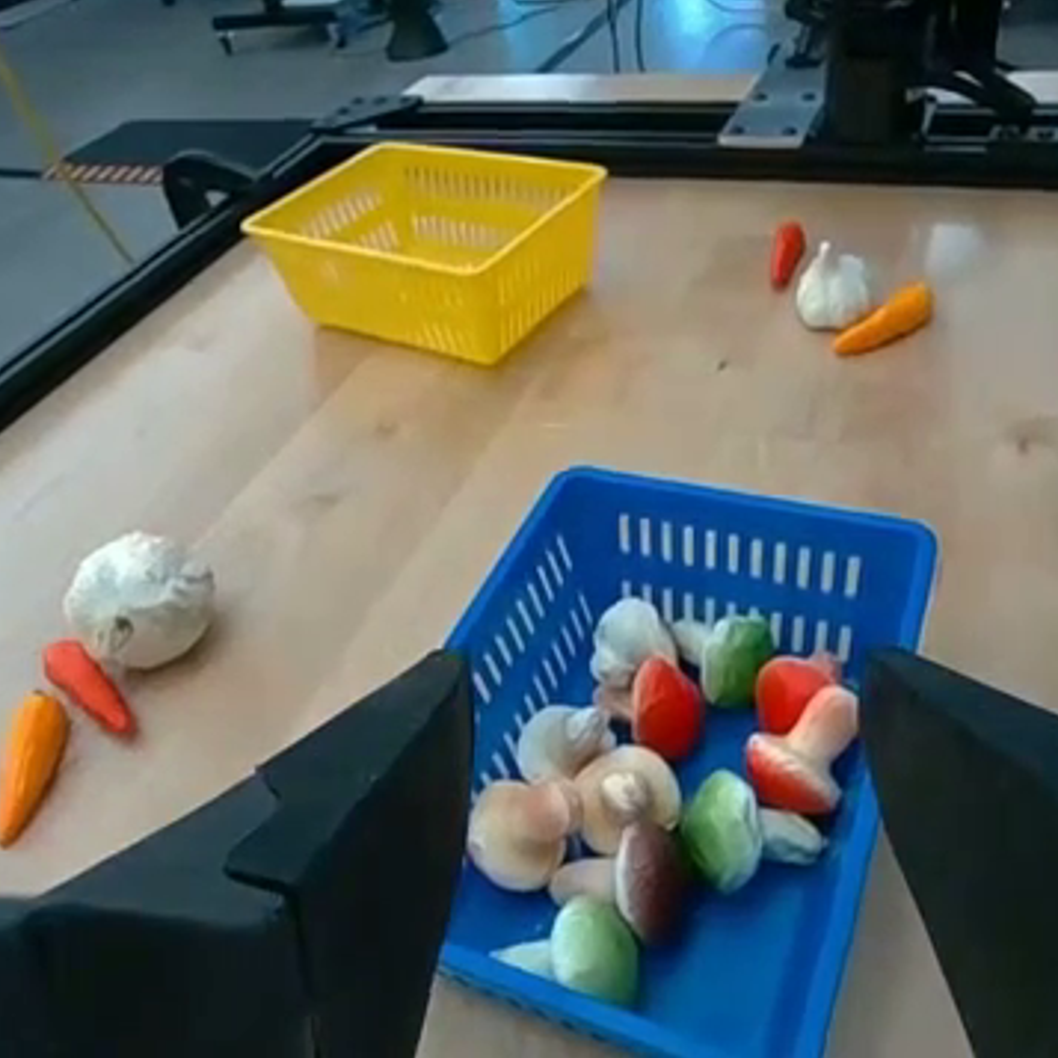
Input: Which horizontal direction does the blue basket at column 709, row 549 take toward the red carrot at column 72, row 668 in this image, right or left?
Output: left
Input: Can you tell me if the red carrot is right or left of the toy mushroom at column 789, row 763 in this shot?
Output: left
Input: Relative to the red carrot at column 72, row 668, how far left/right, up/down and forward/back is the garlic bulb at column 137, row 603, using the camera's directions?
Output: right: 0.027 m, then up: 0.023 m, then back: 0.009 m
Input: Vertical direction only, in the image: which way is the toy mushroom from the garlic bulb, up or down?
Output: down
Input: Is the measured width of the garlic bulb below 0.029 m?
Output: no
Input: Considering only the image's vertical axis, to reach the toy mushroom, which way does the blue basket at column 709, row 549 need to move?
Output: down
